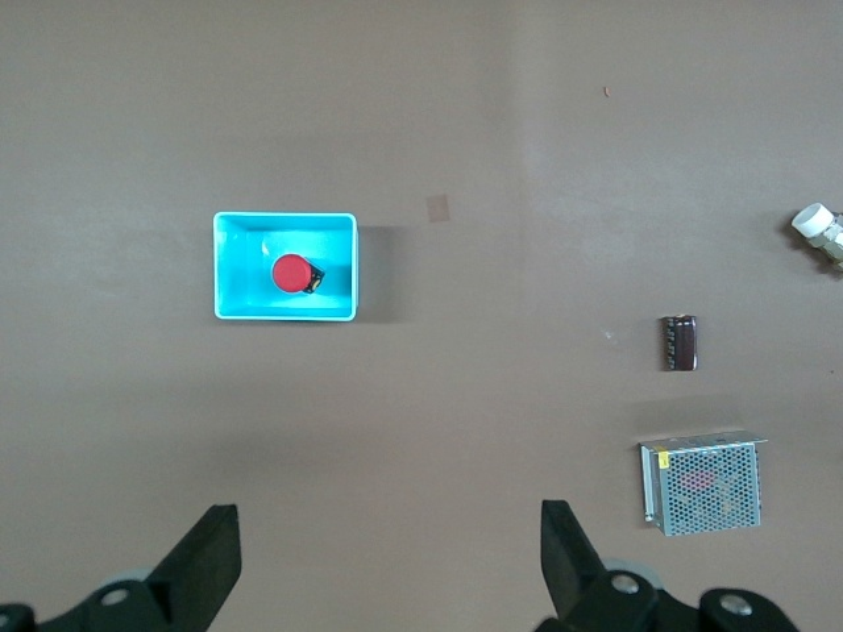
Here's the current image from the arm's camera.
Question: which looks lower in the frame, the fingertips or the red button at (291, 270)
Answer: the fingertips

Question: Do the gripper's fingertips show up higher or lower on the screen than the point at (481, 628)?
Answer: higher

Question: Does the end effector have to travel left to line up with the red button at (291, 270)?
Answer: yes

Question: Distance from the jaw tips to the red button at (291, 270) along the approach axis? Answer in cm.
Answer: 35.1 cm

